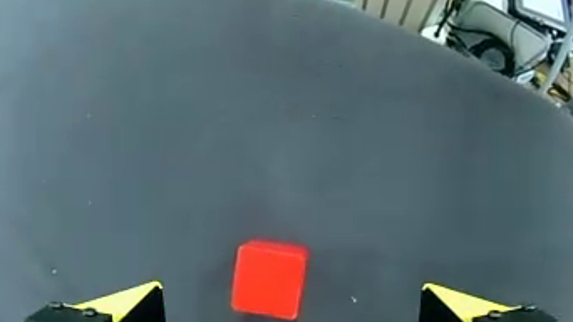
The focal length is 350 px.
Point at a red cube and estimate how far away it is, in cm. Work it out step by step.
Pixel: (268, 279)
Endpoints: (234, 273), (303, 284)
Span in the image = √((303 - 234)² + (284 - 273)²) = 70 px
True span ≈ 3.1 cm
Depth = focal length × true span / span in the image = 350 × 3.1 / 70 = 15.5 cm
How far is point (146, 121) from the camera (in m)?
0.20
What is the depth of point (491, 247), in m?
0.17
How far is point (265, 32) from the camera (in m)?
0.20
